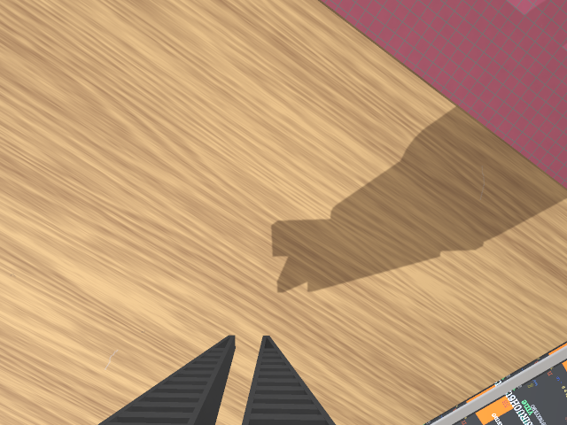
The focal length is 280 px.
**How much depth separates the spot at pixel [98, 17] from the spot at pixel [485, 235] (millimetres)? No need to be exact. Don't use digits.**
Twenty-two millimetres.

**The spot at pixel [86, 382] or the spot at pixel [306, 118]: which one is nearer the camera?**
The spot at pixel [306, 118].

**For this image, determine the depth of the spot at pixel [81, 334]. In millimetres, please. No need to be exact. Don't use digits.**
One hundred seventy-one millimetres.

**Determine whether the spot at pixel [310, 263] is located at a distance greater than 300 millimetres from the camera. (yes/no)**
No.

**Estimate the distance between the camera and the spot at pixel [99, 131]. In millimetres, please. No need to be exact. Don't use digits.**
One hundred fifty-two millimetres.

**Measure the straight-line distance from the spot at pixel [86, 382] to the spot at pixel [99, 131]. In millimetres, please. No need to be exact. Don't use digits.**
One hundred fifty-four millimetres.

